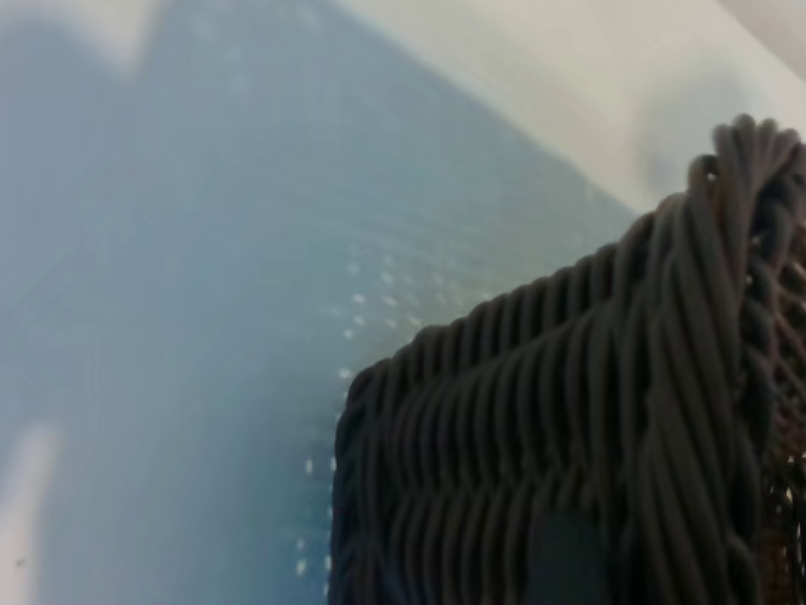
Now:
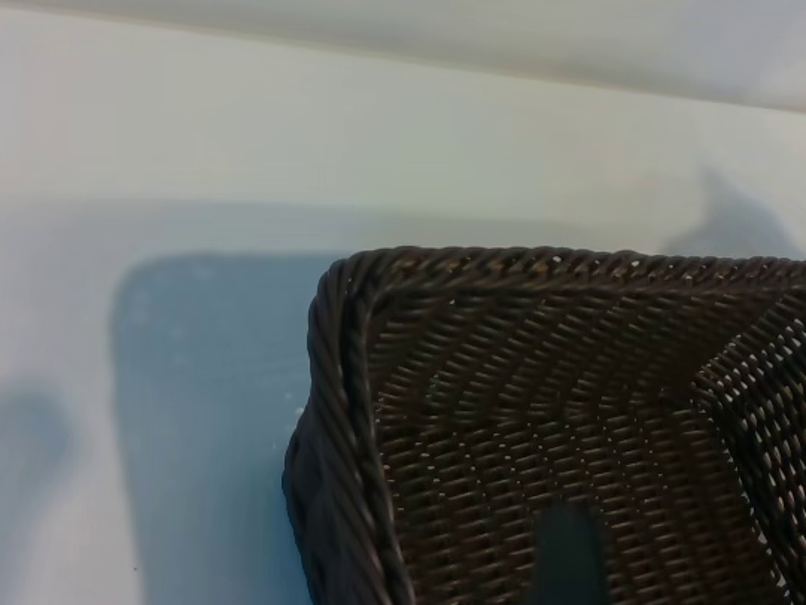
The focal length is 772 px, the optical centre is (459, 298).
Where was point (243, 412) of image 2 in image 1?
[260, 451]
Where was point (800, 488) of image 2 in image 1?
out of view
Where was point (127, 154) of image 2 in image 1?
out of view
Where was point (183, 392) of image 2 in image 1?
[171, 389]
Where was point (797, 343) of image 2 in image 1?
out of view
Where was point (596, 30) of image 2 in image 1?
out of view
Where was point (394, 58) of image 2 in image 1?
out of view
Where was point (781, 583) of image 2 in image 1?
out of view
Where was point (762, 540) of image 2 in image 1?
out of view
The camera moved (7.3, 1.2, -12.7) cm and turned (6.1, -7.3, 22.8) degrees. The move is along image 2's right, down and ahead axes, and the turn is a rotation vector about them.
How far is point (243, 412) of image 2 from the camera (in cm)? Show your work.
Same point in image 1: (260, 451)
Lens distortion: small
With the camera's turn undone = (260, 451) rotated by (-6.1, 7.3, -22.8) degrees = (446, 580)
Parallax in x = 446 - 243 = 203 px
Pixels from centre = 446 - 459 = -13 px
Depth = (focal length · move right - pixels from centre · move ahead) / parallax = (772 · 7.3 - (-13) · (-12.7)) / 203 = (5635.6 - 165.1) / 203 = 5470.5 / 203 = 26.9 cm
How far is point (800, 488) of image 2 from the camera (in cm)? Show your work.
Same point in image 1: out of view, so can't triangulate
Depth ≈ 34.4 cm
